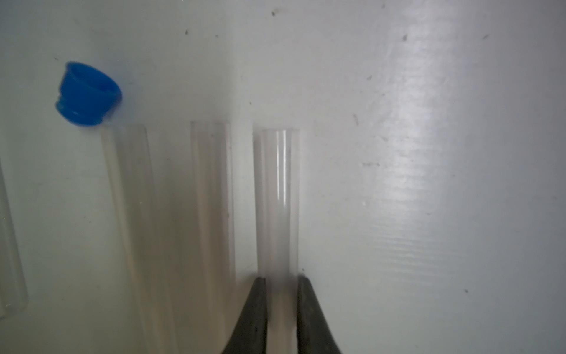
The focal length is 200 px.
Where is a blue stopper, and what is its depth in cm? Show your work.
Pixel: (91, 92)
Endpoints: (81, 125), (97, 69)
Size in pixels = √((97 - 81)² + (125 - 69)²) = 58 px
Physical size ≈ 2.3 cm
Distance = focal length × physical size / size in pixels = 200 × 2.3 / 58 = 7.9 cm
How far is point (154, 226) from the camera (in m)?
0.098
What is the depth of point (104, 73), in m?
0.084
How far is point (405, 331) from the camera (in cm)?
9.5
